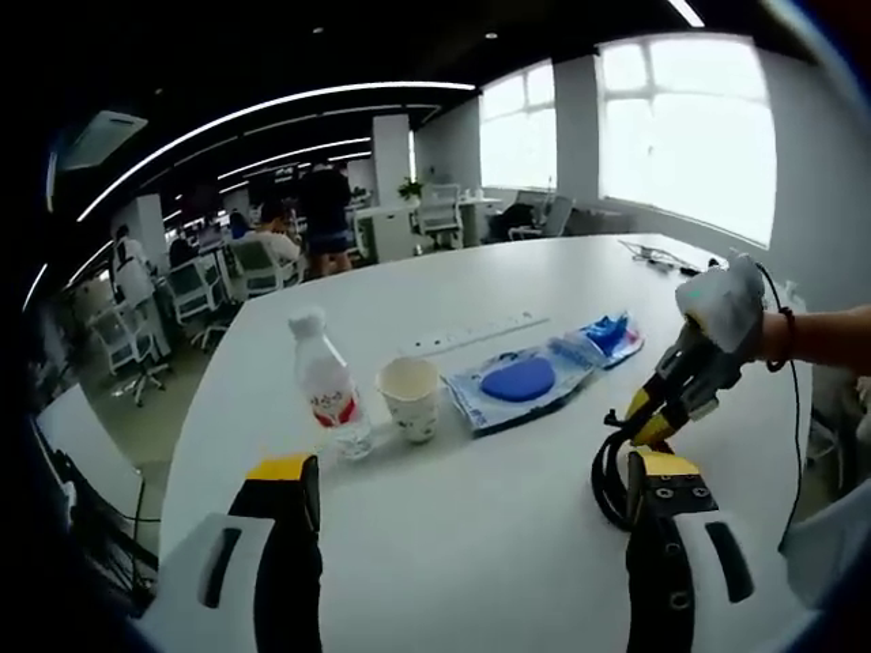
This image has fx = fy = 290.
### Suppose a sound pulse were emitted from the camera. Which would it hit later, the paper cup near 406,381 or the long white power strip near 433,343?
The long white power strip.

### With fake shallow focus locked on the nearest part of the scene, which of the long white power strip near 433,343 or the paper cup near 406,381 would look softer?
The long white power strip.

